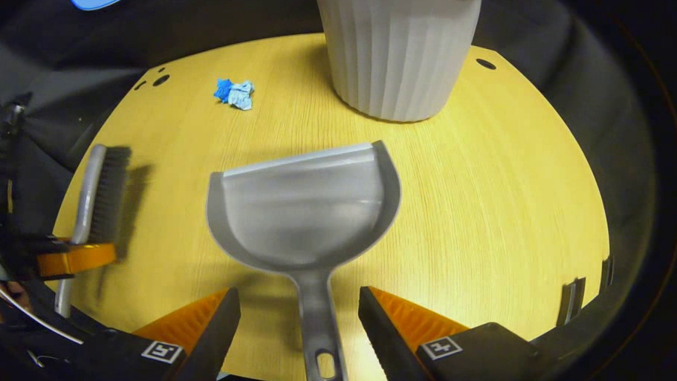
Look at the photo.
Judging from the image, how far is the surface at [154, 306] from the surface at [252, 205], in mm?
187

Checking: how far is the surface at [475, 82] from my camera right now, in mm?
347

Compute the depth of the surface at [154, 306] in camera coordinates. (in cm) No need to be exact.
18

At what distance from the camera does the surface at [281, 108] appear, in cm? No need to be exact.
32

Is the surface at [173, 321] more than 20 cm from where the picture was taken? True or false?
false

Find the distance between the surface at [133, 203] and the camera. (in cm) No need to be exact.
25

